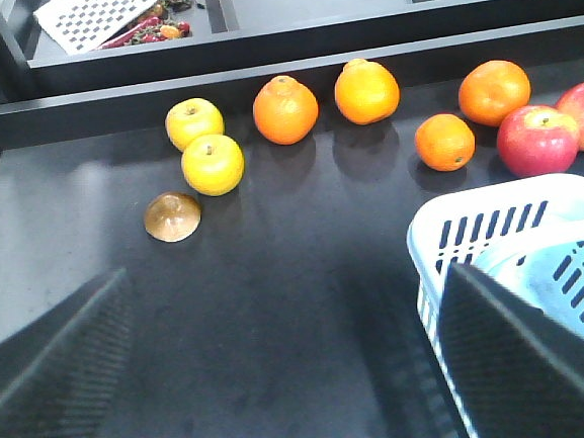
the orange at (367, 93) how wide -> 0.087 m
Give me the depth of the dark red apple at (536, 135). -> 0.607 m
